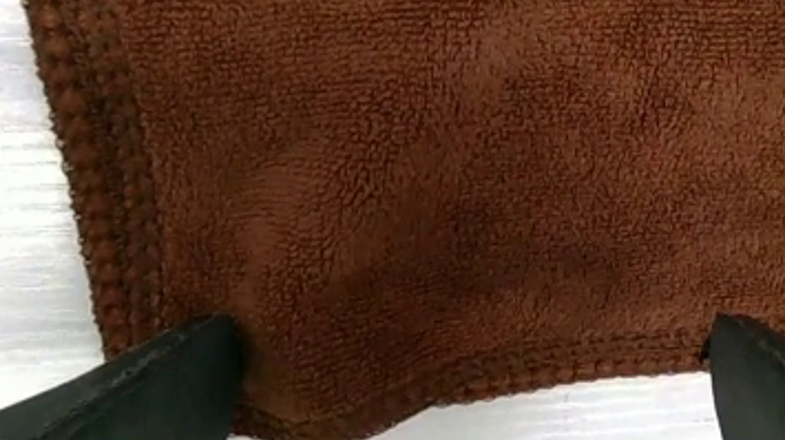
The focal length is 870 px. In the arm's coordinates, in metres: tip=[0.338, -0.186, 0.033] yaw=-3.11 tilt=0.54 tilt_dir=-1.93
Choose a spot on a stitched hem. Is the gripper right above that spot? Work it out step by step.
Stitched hem: pixel (80, 135)
Spot straight below the gripper: (456, 289)
Gap right in the picture ~ -0.060 m
Gap up in the picture ~ 0.034 m
Picture right, in the arm's axes = (cos(yaw), sin(yaw)) = (cos(-3.11), sin(-3.11)) = (-1.000, -0.032)
Picture up, in the arm's axes = (-sin(yaw), cos(yaw)) = (0.032, -1.000)
Move = gap right * picture right + gap up * picture up = -0.060 * (-1.000, -0.032) + 0.034 * (0.032, -1.000) = (0.061, -0.032) m
New position = tip + move = (0.338, -0.186) + (0.061, -0.032) = (0.399, -0.218) m
Length of the move = sqrt(0.061**2 + (-0.032)**2) = 0.069 m
Lined up (within 0.02 m)? 0.069 >= 0.02, so no
